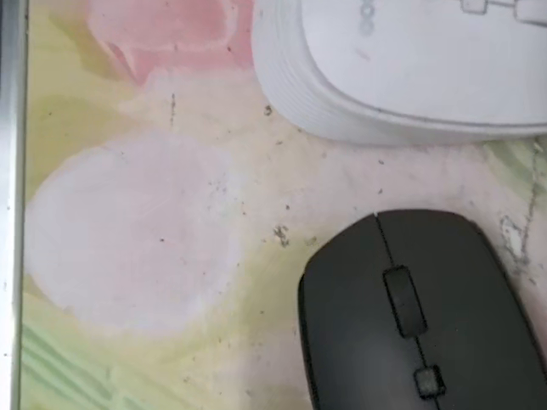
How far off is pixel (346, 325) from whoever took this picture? 5.6 in
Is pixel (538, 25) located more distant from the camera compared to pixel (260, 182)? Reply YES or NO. NO
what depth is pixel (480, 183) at 6.5 in
